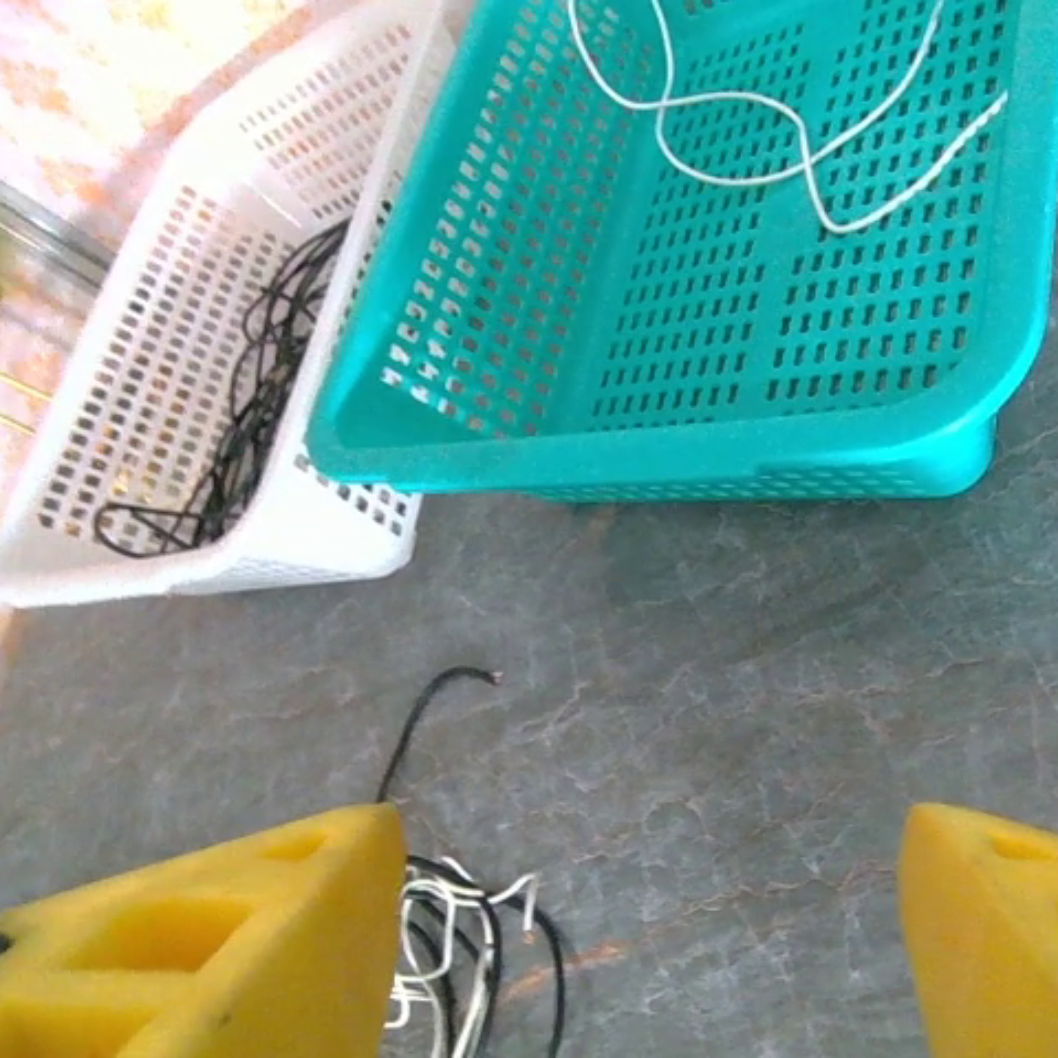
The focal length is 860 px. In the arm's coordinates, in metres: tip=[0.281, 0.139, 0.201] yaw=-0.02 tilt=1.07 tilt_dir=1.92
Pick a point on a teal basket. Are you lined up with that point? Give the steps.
Teal basket: pixel (585, 325)
Going straight down, the gripper lands at: (1035, 935)
Error right in the image ≈ -0.146 m
Error up in the image ≈ 0.271 m
Image right, in the arm's axes = (cos(yaw), sin(yaw)) = (cos(-0.02), sin(-0.02)) = (1.000, -0.020)
Image up, in the arm's axes = (-sin(yaw), cos(yaw)) = (0.020, 1.000)
Move = error right × image right + error up × image up = -0.146 × (1.000, -0.020) + 0.271 × (0.020, 1.000) = (-0.141, 0.274) m
Target = tip + move = (0.281, 0.139) + (-0.141, 0.274) = (0.140, 0.413) m
Distance to move = √((-0.141)² + 0.274²) = 0.308 m
Lined up (within 0.02 m)? 0.308 ≥ 0.02, so no
